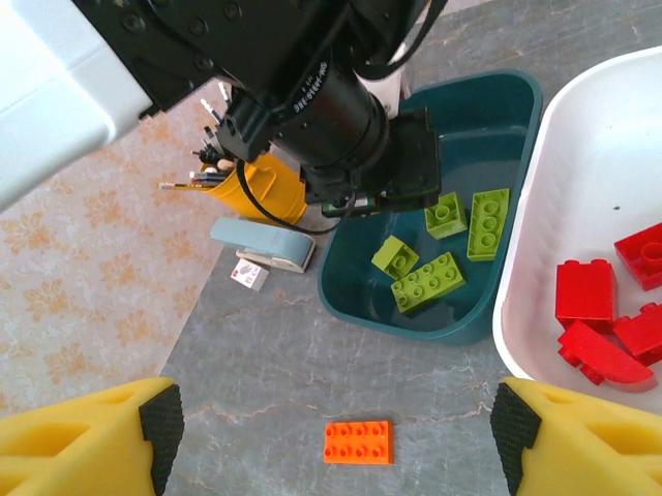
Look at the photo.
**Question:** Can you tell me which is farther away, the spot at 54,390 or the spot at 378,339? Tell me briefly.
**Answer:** Looks like the spot at 54,390.

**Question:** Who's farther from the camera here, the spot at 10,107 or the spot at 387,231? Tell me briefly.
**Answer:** The spot at 387,231.

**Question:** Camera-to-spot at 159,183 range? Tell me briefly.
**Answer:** About 628 mm from the camera.

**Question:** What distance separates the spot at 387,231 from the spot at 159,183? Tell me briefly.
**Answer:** 395 mm or so.

